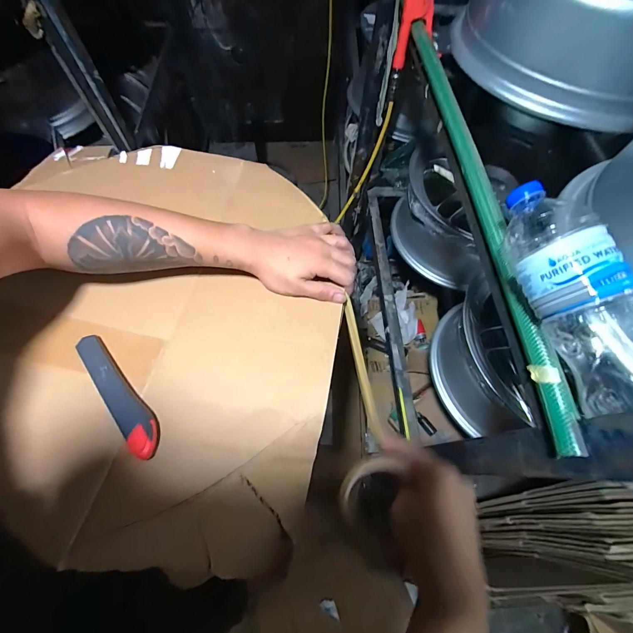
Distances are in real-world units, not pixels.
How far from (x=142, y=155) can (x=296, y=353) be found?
1.403 feet

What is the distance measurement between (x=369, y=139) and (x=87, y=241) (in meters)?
1.094

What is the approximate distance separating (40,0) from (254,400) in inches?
45.99

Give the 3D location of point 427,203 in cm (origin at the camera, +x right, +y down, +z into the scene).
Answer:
(29.5, -29.8, 82.8)

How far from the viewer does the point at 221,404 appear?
343mm

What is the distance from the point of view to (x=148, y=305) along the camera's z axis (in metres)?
0.396

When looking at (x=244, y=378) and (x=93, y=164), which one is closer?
(x=244, y=378)

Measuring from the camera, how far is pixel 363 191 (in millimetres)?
1233

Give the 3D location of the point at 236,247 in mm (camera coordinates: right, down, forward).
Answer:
(-95, -82, 368)

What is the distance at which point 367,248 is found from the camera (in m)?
1.605

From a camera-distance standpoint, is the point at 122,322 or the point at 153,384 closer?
the point at 153,384

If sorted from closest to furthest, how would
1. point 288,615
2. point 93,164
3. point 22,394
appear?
point 22,394 → point 93,164 → point 288,615

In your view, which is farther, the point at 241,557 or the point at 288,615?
the point at 288,615

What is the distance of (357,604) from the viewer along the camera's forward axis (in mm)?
1097

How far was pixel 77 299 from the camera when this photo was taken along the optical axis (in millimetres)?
393

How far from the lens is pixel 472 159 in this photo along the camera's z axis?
0.431 metres

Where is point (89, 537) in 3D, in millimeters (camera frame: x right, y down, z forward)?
(-198, 193, 272)

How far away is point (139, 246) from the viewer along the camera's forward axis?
34.2 centimetres

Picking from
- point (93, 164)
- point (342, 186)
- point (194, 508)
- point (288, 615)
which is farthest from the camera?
point (342, 186)

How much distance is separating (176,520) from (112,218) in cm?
30.5

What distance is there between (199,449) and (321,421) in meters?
0.127

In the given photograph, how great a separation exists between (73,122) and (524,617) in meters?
2.536

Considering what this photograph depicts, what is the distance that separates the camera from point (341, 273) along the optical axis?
39.1 cm
